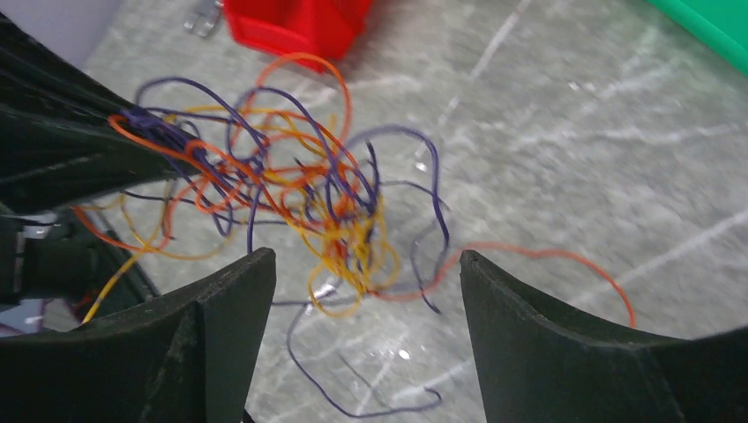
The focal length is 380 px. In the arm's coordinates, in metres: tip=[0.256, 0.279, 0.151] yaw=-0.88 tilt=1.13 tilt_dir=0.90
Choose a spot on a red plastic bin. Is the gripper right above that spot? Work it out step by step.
Red plastic bin: at (273, 28)
Spot straight below the gripper: (454, 275)
Error right in the image ≈ -0.138 m
Error up in the image ≈ 0.213 m
Image right, in the arm's axes = (cos(yaw), sin(yaw)) = (cos(-0.88), sin(-0.88)) = (0.637, -0.771)
Image up, in the arm's axes = (-sin(yaw), cos(yaw)) = (0.771, 0.637)
Move = error right * image right + error up * image up = -0.138 * (0.637, -0.771) + 0.213 * (0.771, 0.637) = (0.076, 0.242) m
Target = tip + move = (0.256, 0.279) + (0.076, 0.242) = (0.332, 0.521) m
Distance to move = sqrt(0.076^2 + 0.242^2) = 0.254 m
Lined up (within 0.02 m)? 0.254 >= 0.02, so no
